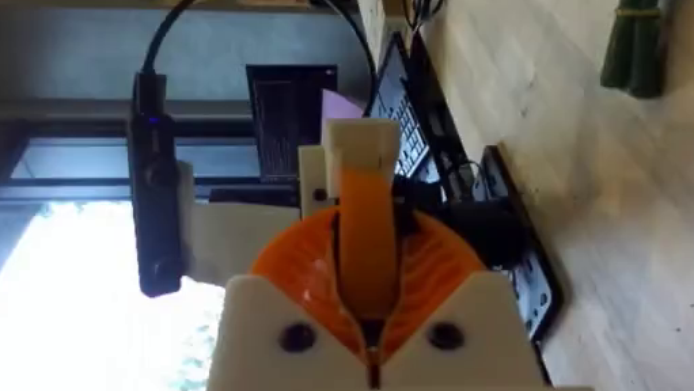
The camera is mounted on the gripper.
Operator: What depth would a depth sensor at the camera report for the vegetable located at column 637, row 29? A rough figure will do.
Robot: 1 foot.
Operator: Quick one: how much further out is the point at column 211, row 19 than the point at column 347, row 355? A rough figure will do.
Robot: 10 feet.
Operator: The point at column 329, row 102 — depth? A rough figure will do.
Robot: 7 feet.
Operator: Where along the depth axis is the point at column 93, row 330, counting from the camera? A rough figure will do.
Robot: 10 feet.
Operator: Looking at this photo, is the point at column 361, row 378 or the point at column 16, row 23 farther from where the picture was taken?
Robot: The point at column 16, row 23.
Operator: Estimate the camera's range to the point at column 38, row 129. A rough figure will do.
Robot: 11 feet.
